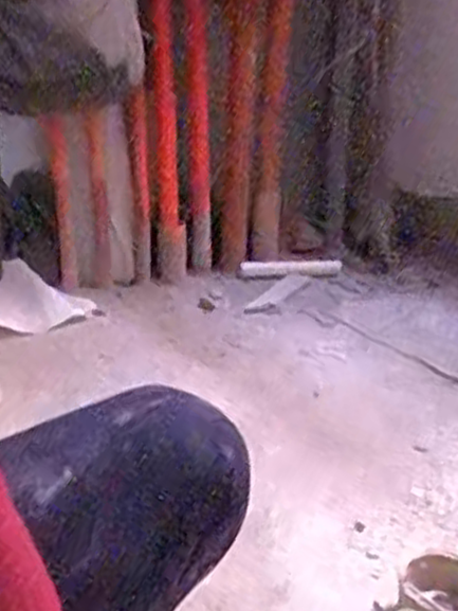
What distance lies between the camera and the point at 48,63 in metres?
1.450

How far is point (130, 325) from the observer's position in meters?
1.609

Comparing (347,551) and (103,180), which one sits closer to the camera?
(347,551)

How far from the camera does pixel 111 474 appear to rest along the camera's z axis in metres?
0.489

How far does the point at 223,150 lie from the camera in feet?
7.365

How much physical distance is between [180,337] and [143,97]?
0.529 meters

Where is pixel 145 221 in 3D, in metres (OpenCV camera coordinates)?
(-0.191, -0.191, 1.828)

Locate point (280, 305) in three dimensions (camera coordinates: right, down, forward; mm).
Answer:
(109, -1, 1719)

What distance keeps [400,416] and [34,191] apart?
2.997ft

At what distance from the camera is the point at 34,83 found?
1.493 metres

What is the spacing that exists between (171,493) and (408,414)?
0.860 m

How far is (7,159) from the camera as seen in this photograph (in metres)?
1.658

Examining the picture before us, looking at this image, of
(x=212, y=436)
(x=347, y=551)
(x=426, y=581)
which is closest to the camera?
(x=212, y=436)

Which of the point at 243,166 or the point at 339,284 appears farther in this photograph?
the point at 243,166

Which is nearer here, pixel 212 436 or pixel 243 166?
pixel 212 436

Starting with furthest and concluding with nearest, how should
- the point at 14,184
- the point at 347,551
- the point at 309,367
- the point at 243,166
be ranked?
the point at 243,166 → the point at 14,184 → the point at 309,367 → the point at 347,551

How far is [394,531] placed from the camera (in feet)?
3.250

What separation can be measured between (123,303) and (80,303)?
8.8 centimetres

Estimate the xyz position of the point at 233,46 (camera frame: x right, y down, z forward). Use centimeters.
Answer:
(1.1, -64.4, 197.8)

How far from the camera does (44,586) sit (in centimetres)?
38.7

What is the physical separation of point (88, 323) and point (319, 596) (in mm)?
916

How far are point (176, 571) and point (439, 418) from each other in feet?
2.822

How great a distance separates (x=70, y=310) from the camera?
1.663m
